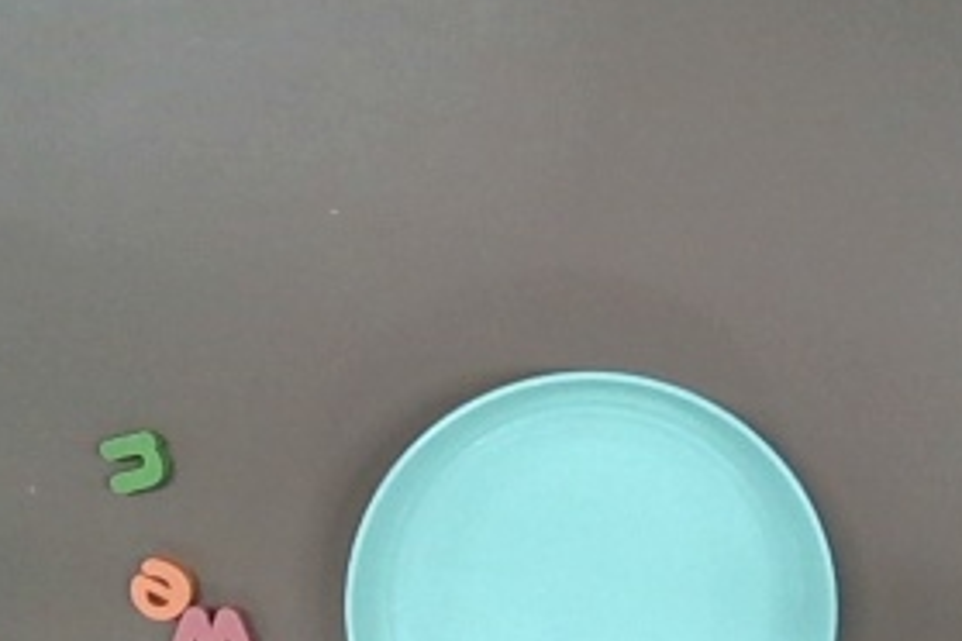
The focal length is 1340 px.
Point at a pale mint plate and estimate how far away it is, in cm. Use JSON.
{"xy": [587, 577], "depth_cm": 55.9}
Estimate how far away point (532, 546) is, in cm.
55.7
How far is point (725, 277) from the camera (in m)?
0.542
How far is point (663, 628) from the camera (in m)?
0.562
